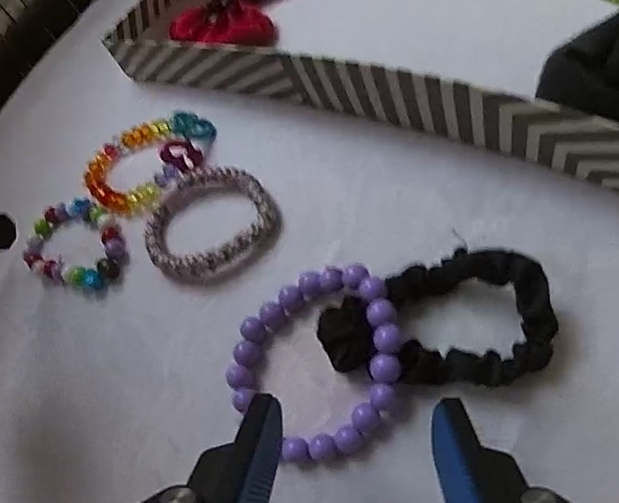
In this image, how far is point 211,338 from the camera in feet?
0.601

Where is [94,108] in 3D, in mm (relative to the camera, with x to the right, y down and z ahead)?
(-146, -97, 290)

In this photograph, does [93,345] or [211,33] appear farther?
[211,33]

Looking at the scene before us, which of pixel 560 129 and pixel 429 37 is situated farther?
pixel 429 37

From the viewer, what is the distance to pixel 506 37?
0.208 metres

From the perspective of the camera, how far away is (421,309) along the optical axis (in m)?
0.162

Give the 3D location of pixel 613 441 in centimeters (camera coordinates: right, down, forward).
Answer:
(9.6, 6.0, 12.1)

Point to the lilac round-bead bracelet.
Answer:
(316, 363)

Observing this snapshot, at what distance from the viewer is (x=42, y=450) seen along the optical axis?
0.187 m

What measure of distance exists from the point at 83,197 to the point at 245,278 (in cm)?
12.7

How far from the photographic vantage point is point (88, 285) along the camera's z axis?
0.212 metres

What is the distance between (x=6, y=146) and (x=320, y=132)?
0.271m

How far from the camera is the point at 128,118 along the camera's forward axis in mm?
270

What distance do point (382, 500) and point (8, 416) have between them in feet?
0.634

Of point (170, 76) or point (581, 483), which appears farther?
point (170, 76)

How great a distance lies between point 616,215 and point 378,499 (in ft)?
0.441

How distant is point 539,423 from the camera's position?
13.2cm

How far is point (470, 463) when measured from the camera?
0.271 feet
